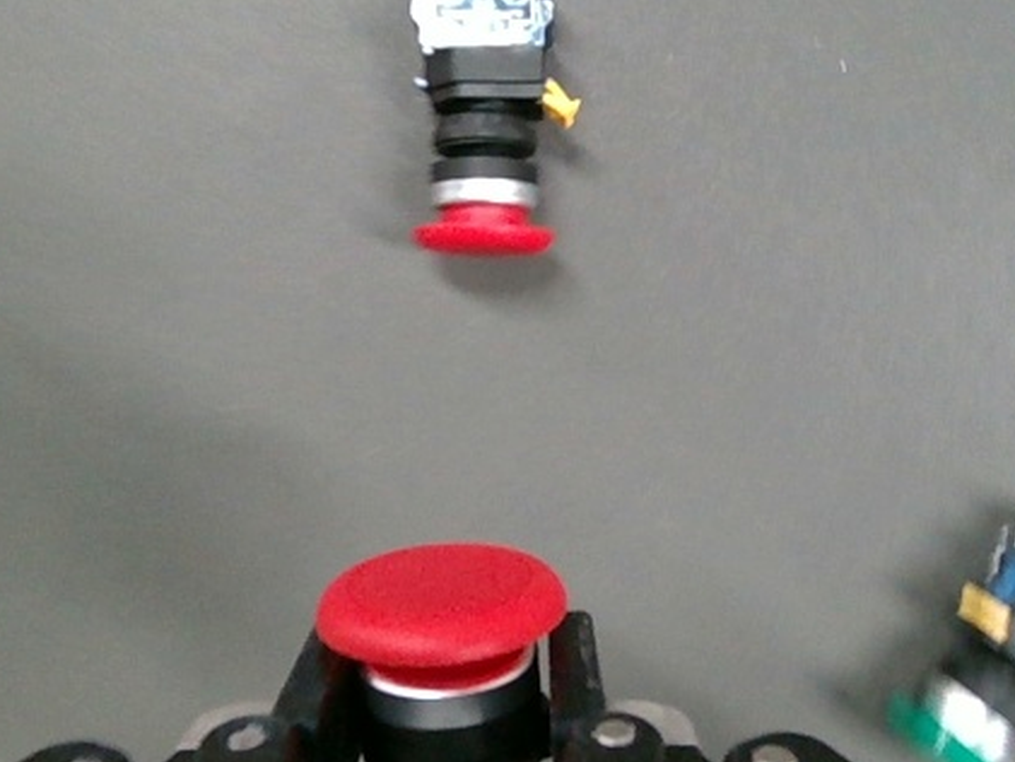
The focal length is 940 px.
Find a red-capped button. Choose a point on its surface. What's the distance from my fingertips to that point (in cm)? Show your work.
Where the fingertips would meet: pixel (457, 706), depth ≈ 16.4 cm
Red-capped button: pixel (442, 618), depth ≈ 14.5 cm
Ahead = object depth - fingertip depth = 14.5 - 16.4 = -1.9 cm
Right of the fingertips ≈ -0.1 cm
Down from the fingertips ≈ -2.1 cm
Distance = √(ahead² + right² + down²) = √((-1.9)² + (-0.1)² + (-2.1)²) = 2.8 cm
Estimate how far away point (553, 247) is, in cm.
27.5
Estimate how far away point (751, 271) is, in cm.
27.4
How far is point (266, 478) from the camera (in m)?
0.283
